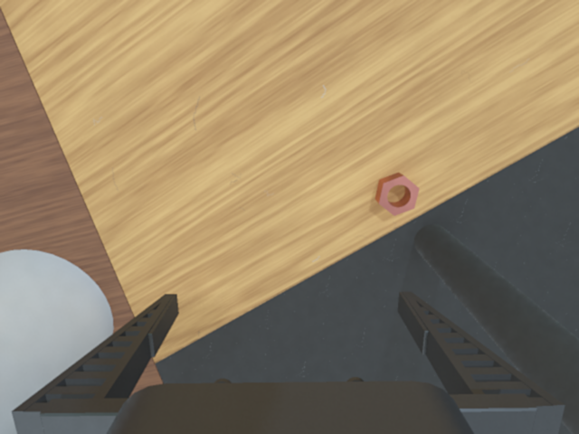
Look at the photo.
Find the distance between the nut at pixel (404, 201) and the camera.
=> 192 mm, roughly.
Work out how much farther the surface at (375, 286) lies from the camera than the surface at (327, 25) does.
=> The surface at (375, 286) sits 800 mm further back.
Going by depth from the camera, is the surface at (77, 118) the nearer one relative to the surface at (344, 325)?
=> Yes
Determine whether the surface at (461, 221) is positioned farther from the camera than the surface at (176, 27).
=> Yes
For this image, determine the depth of the surface at (365, 159).
=> That's 191 mm.
For the log: distance between the surface at (365, 159) and the nut at pixel (404, 201)?
=> The distance is about 31 mm.
Length of the straight line joining the surface at (375, 286) and the surface at (176, 27)?
=> Roughly 896 mm.
